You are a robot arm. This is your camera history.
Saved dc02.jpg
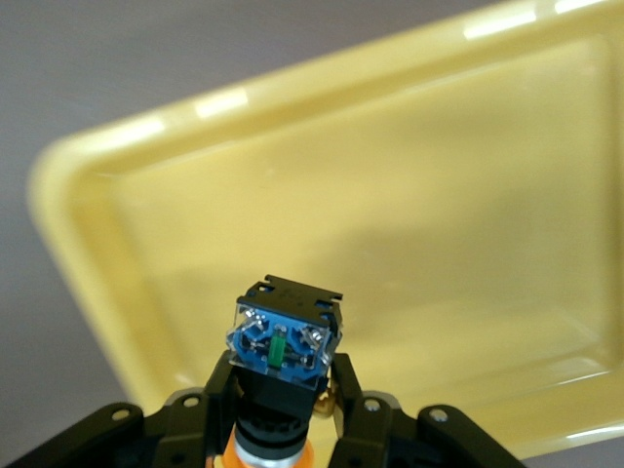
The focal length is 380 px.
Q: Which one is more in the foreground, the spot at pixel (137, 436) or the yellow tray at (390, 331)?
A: the spot at pixel (137, 436)
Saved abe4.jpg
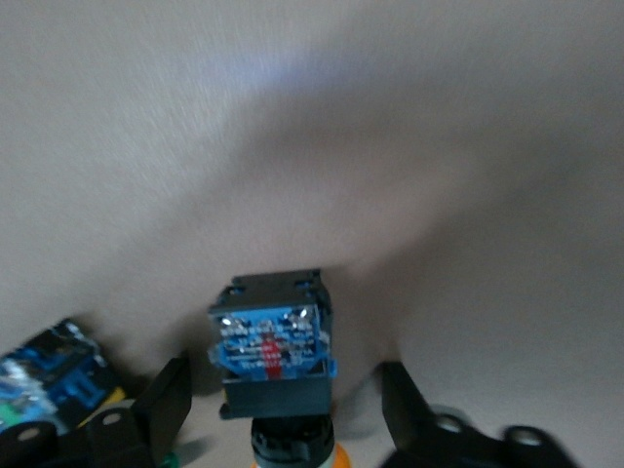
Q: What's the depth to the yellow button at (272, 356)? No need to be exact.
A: 11 cm
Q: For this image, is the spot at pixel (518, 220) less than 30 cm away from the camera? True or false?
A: true
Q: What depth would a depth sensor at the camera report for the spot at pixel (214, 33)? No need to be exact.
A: 12 cm
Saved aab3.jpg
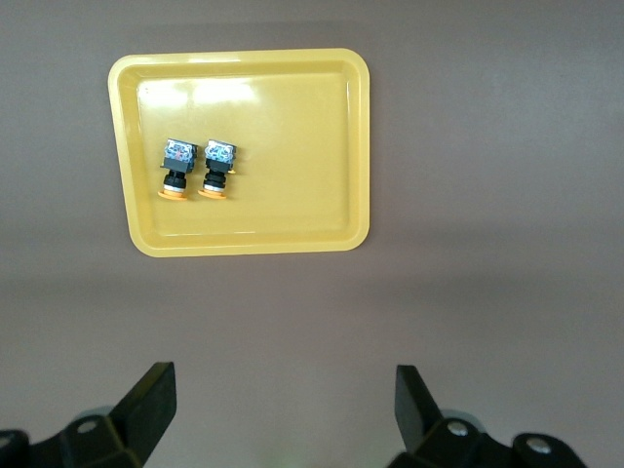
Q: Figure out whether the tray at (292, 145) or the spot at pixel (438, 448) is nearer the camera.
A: the spot at pixel (438, 448)
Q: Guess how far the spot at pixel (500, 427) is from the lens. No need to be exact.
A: 64 cm
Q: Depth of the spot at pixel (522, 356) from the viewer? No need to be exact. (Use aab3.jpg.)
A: 61 cm
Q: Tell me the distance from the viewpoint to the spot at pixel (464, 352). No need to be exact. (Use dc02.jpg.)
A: 25 cm
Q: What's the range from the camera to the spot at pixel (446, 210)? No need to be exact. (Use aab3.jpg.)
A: 55 cm
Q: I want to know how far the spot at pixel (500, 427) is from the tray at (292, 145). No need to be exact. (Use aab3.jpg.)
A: 58 cm
